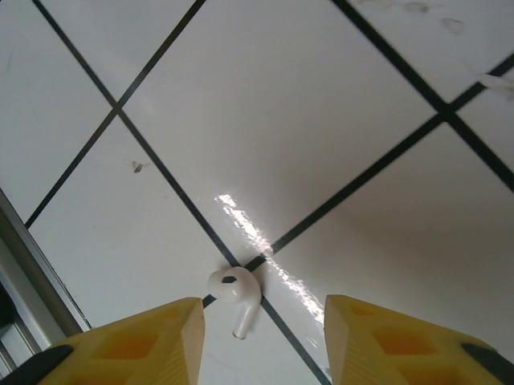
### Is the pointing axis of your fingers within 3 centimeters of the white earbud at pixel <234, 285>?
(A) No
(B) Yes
B

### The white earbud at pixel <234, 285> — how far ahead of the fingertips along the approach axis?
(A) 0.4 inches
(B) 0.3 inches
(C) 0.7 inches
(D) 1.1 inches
D

